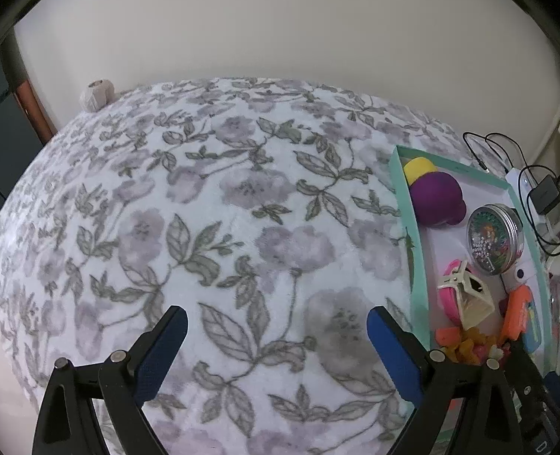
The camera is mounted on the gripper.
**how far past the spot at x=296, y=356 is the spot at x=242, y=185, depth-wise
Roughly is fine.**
3 inches

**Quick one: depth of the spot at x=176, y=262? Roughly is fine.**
7 inches

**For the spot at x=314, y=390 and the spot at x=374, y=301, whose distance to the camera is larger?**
the spot at x=374, y=301

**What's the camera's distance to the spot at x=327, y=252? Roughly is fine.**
8 inches

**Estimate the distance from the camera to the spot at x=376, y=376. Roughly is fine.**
5 inches

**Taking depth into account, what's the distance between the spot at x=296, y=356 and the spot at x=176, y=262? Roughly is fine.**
5 inches

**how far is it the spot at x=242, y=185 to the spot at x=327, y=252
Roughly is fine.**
4 inches

